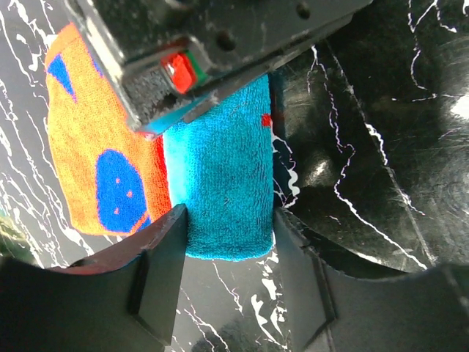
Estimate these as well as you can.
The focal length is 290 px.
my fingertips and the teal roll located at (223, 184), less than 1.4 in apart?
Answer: yes
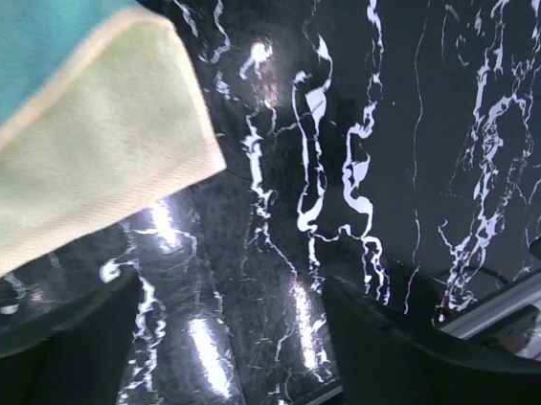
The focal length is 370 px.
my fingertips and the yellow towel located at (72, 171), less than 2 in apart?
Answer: no
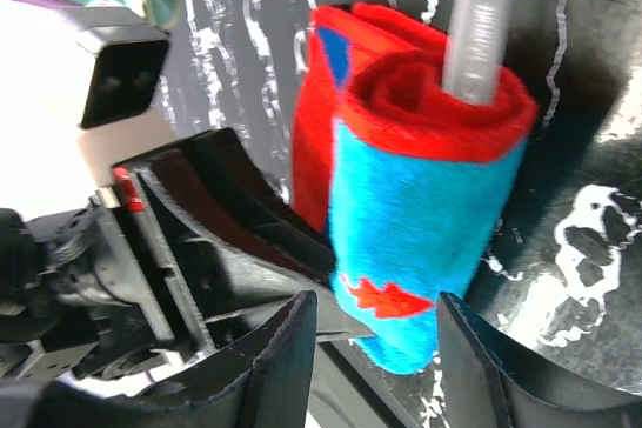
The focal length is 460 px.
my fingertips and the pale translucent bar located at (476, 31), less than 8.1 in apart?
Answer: yes
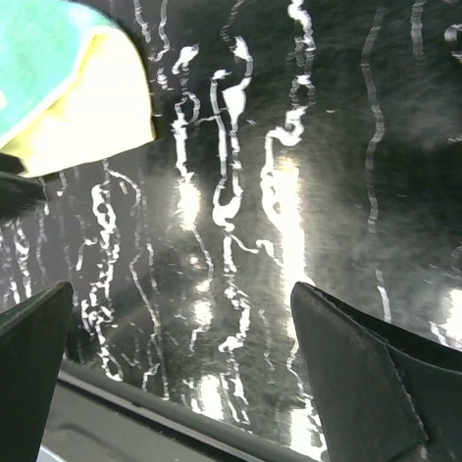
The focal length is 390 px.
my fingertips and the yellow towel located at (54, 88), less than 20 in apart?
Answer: yes
